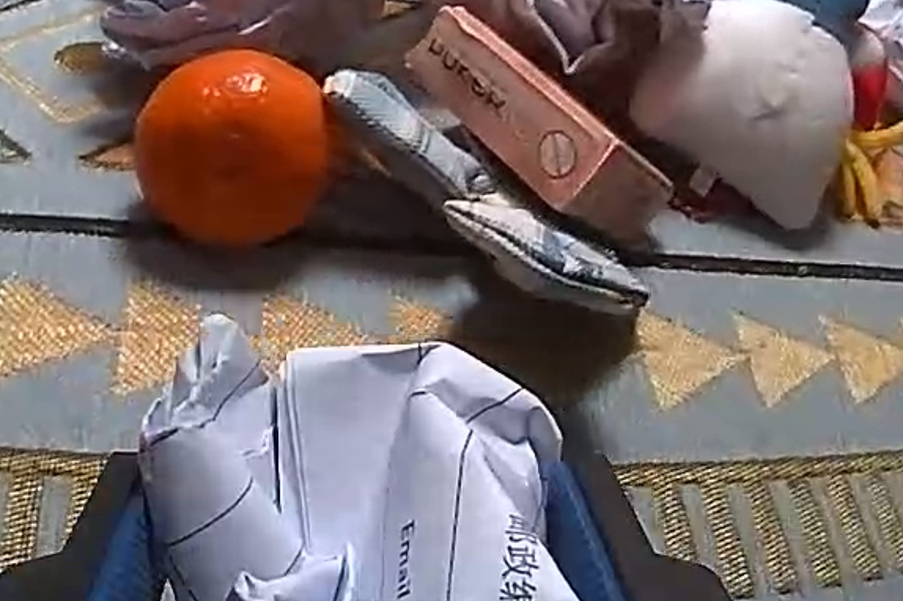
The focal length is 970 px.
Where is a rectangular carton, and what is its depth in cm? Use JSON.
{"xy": [515, 110], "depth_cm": 20.1}
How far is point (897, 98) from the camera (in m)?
0.289
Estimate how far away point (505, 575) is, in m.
0.096
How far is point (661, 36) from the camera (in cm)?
22.6
